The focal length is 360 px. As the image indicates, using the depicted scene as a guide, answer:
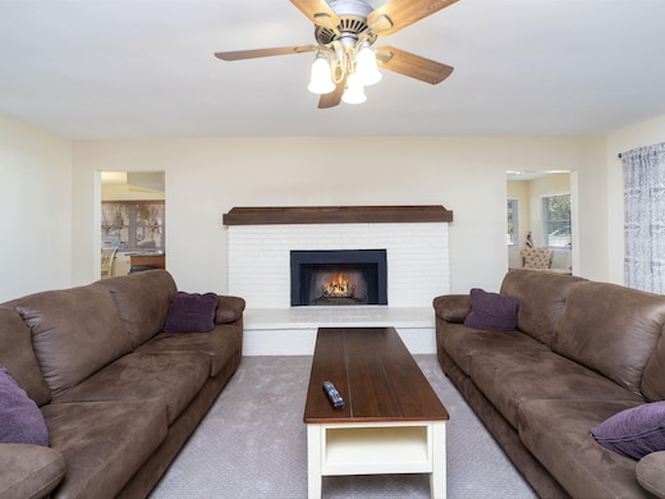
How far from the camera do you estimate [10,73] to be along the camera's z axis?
268 cm

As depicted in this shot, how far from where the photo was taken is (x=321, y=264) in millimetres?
4499

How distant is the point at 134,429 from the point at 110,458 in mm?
176

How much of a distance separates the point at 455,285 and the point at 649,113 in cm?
262

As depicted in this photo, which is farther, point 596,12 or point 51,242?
point 51,242

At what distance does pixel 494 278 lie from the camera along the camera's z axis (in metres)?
4.48

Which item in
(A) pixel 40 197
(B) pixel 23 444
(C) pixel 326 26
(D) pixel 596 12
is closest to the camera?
(B) pixel 23 444

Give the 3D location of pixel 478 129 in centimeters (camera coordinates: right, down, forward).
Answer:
(168, -138, 409)

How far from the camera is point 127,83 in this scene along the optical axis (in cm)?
284

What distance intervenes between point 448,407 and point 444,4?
2.32 m

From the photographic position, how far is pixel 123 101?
3217 millimetres

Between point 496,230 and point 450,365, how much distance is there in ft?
7.57

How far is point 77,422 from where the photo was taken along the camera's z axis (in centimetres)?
145

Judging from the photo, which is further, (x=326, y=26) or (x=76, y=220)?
(x=76, y=220)

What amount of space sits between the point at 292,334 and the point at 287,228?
1.39 meters

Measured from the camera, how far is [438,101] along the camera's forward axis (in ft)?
10.6

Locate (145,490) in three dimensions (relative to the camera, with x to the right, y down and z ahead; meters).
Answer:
(-0.81, 1.04, 1.56)

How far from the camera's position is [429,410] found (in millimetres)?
1507

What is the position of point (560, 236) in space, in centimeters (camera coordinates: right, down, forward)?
(465, -28, 722)

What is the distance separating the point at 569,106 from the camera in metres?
3.36

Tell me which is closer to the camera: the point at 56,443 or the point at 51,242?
the point at 56,443

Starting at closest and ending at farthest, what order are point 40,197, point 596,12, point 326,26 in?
1. point 326,26
2. point 596,12
3. point 40,197

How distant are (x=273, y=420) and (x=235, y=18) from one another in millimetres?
2403
